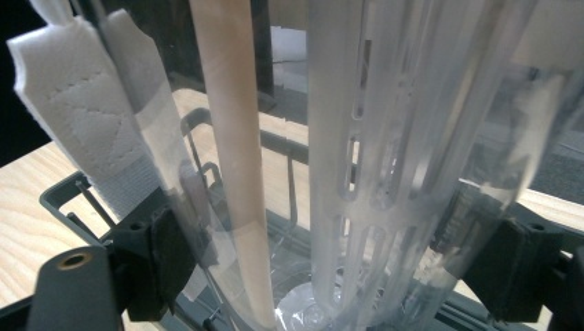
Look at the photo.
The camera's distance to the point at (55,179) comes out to 12 inches.
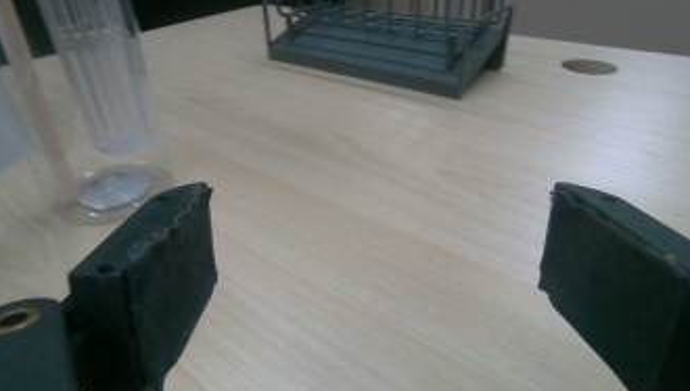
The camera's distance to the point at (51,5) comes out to 8 inches.
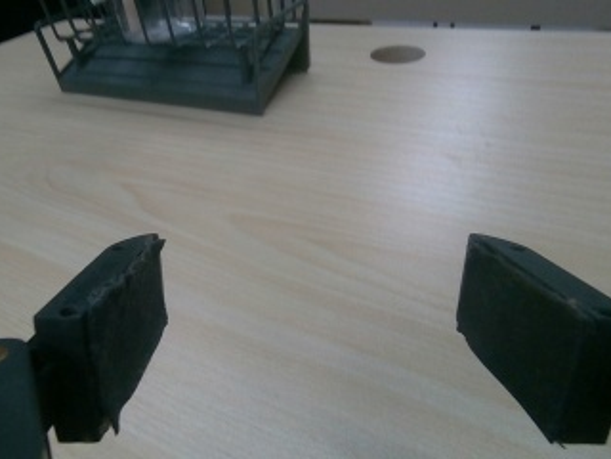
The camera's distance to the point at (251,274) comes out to 8 inches.
